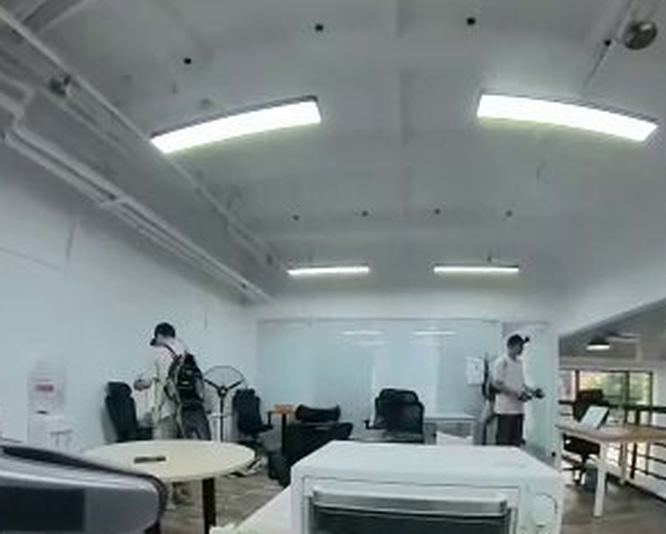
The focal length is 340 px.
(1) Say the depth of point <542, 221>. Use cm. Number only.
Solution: 480.8
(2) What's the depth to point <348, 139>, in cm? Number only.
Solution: 385.8
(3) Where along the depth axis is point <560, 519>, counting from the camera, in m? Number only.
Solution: 0.348
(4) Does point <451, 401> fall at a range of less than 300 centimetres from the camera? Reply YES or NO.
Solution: NO.
